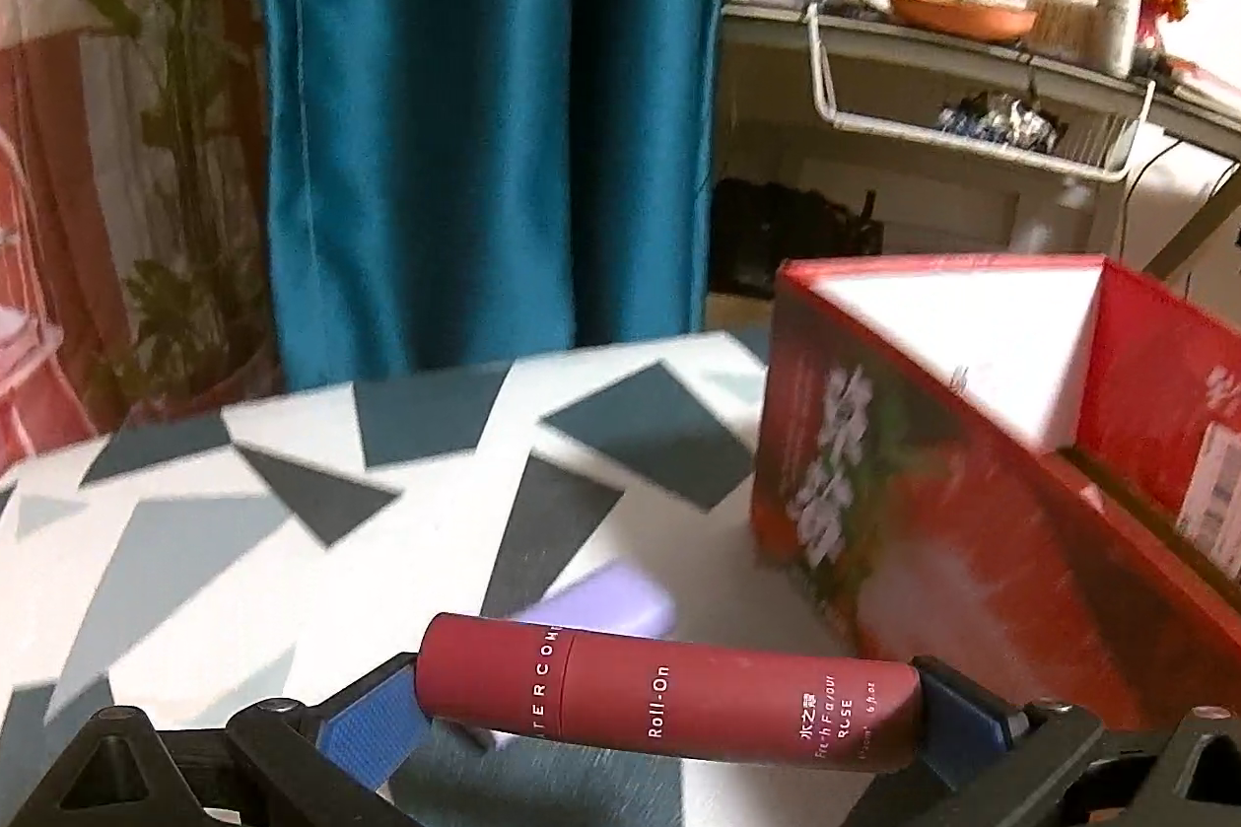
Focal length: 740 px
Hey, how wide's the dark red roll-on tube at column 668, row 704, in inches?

0.8 in

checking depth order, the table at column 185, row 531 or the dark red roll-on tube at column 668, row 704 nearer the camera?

Going with the dark red roll-on tube.

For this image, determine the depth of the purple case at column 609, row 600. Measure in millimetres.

Roughly 264 mm.

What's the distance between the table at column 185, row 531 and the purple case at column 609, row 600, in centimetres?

I'd say 22.3 cm.

